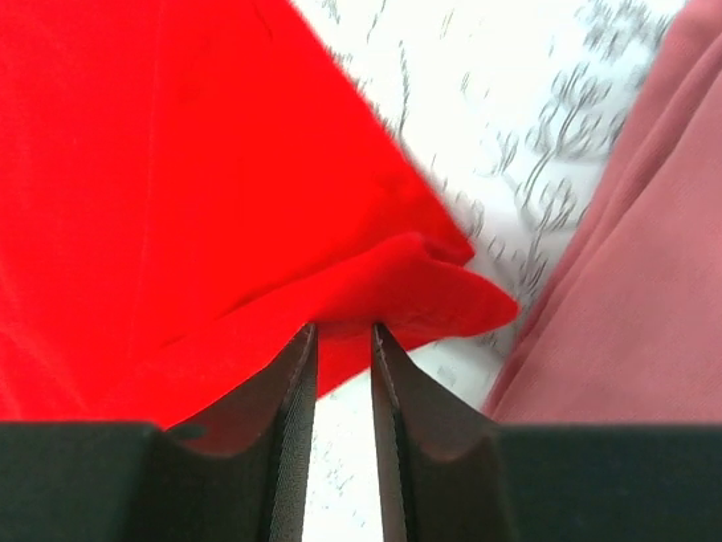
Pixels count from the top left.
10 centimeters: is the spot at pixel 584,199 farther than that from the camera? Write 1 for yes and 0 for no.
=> 1
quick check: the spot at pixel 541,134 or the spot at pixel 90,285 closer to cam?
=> The spot at pixel 541,134
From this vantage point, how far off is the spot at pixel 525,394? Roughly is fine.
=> 15 centimeters
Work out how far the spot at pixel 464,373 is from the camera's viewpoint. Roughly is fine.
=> 18 centimeters
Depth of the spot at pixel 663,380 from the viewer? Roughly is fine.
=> 12 centimeters
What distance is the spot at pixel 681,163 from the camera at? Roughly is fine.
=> 11 centimeters
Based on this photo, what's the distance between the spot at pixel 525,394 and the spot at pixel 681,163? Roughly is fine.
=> 7 centimeters
